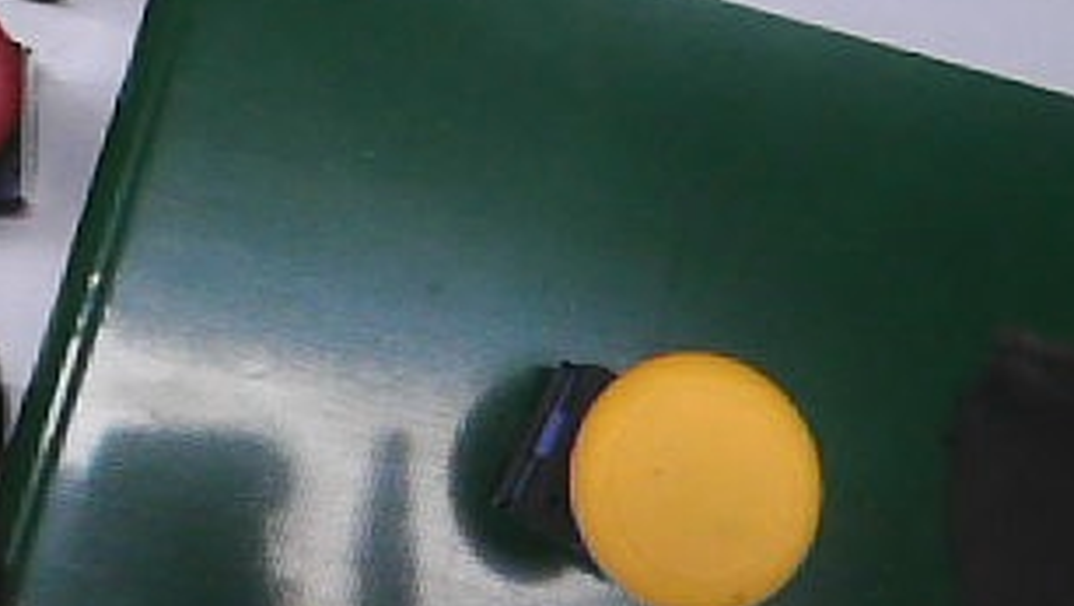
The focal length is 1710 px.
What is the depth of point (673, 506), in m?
0.25
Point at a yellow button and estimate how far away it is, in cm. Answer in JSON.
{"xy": [690, 457], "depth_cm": 25.3}
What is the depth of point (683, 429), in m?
0.25
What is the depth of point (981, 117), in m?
0.35
